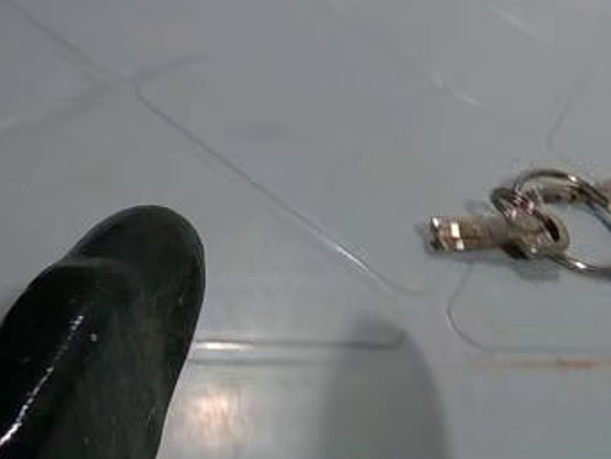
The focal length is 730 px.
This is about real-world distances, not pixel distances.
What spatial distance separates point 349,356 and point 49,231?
0.07 m

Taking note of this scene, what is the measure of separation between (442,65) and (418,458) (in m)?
0.19

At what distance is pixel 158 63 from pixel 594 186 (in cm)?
14.3

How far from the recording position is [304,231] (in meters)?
0.18

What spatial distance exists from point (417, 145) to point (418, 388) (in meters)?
0.10

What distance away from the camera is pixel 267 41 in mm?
260

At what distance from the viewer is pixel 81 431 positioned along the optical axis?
69mm

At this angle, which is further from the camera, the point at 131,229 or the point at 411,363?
the point at 411,363

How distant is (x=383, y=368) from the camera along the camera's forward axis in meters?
0.15

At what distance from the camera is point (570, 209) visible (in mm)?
221

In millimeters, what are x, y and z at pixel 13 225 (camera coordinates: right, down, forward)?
(-59, -1, 156)

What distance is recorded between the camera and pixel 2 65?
20.5 cm

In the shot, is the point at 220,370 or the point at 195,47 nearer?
the point at 220,370

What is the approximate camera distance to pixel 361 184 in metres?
0.20

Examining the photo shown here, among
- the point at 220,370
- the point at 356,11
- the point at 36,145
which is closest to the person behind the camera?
the point at 220,370

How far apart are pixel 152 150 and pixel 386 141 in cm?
7.2

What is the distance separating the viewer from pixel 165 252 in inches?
3.68

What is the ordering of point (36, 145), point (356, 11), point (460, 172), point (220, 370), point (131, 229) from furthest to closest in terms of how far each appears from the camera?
1. point (356, 11)
2. point (460, 172)
3. point (36, 145)
4. point (220, 370)
5. point (131, 229)

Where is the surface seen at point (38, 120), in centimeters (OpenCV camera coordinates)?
(-6.5, -2.7, 18.9)

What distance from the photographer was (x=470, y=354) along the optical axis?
0.16 meters

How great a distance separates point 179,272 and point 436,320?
0.09 meters

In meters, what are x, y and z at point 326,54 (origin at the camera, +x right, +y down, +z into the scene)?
(0.008, -0.063, 0.265)

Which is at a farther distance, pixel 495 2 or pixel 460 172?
pixel 495 2
